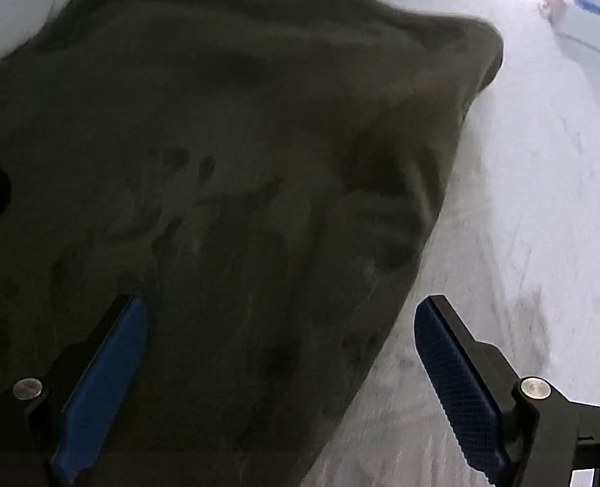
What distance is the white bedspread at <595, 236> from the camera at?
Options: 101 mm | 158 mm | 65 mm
158 mm
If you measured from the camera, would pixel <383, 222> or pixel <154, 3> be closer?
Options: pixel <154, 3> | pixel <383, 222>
pixel <383, 222>
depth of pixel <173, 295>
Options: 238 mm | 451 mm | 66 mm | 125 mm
125 mm
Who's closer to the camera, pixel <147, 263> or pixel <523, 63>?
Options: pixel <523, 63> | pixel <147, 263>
pixel <147, 263>
